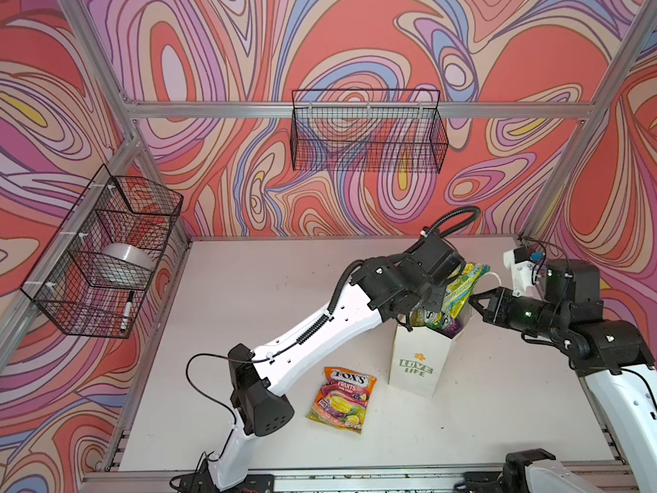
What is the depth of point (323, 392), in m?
0.861
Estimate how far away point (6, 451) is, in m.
0.592
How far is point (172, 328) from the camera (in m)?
1.049
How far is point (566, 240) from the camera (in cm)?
107.4
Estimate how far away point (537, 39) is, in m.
0.830
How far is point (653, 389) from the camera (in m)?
0.429
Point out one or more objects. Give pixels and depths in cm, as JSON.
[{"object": "orange fruits candy bag", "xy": [342, 396], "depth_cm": 84.8}, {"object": "silver tape roll", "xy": [130, 252], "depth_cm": 75.4}]
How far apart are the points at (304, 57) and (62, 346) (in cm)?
83.0
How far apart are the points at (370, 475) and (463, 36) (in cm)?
101.8
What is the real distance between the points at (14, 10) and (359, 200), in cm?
87.1
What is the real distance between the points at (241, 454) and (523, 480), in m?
0.508
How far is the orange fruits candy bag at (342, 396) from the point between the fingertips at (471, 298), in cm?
37.9
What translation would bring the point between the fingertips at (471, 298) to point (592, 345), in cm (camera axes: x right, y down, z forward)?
6.2, 4.1, -25.4
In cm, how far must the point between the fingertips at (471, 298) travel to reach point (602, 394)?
28.5
